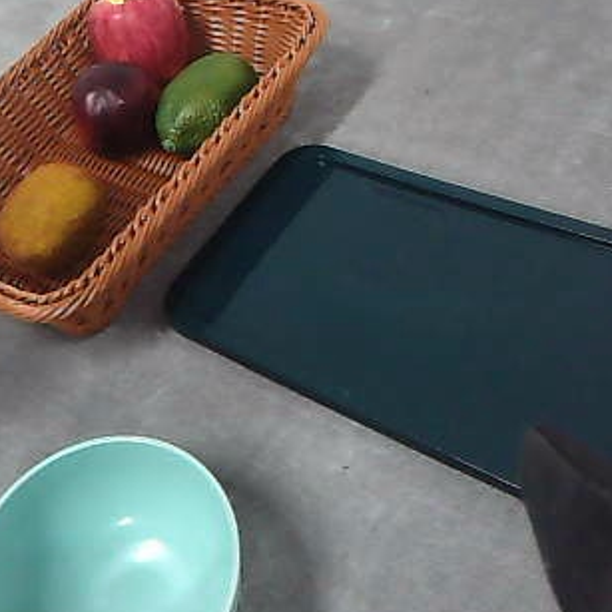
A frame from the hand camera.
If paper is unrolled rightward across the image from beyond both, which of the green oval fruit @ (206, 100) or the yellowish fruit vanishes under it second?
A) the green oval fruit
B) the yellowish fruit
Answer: A
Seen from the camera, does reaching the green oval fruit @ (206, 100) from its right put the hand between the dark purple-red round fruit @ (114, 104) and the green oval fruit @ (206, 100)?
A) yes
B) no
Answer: B
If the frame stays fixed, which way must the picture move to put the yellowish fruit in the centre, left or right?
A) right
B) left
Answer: A
